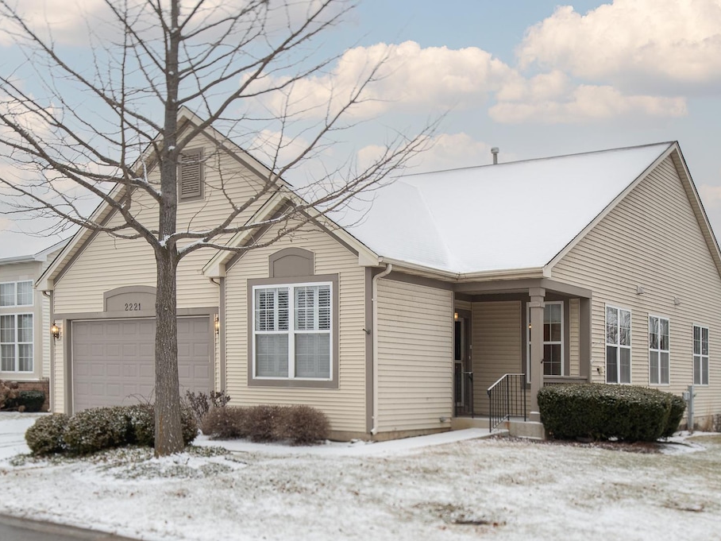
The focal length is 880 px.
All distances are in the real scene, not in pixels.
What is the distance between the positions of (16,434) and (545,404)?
10551mm

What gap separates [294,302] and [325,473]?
217 inches

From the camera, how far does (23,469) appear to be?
12.2 meters

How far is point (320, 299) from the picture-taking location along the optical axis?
52.8ft

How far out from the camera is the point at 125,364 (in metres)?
19.4

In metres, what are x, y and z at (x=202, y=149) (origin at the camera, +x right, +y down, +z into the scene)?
(-3.24, -2.47, 18.07)

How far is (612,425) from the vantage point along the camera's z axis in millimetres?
15267

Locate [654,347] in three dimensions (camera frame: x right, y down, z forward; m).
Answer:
(7.29, 1.91, 21.66)

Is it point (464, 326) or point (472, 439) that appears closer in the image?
point (472, 439)

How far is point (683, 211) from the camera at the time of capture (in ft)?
78.4

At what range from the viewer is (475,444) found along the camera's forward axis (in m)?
14.5

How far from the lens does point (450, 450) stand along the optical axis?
13.7 metres

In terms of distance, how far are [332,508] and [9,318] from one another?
20.2 meters

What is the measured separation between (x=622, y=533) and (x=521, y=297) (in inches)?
426

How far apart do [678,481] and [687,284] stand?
13581mm

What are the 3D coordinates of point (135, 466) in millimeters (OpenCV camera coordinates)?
(-2920, 2545, 11467)

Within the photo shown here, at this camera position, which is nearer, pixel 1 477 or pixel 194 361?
pixel 1 477

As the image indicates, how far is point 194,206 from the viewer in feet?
60.2

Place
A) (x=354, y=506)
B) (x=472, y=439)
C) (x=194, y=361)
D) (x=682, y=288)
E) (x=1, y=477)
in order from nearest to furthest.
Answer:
(x=354, y=506), (x=1, y=477), (x=472, y=439), (x=194, y=361), (x=682, y=288)

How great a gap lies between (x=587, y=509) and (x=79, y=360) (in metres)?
13.9

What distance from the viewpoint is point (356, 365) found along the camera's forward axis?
609 inches

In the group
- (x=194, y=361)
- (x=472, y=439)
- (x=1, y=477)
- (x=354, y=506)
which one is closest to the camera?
(x=354, y=506)
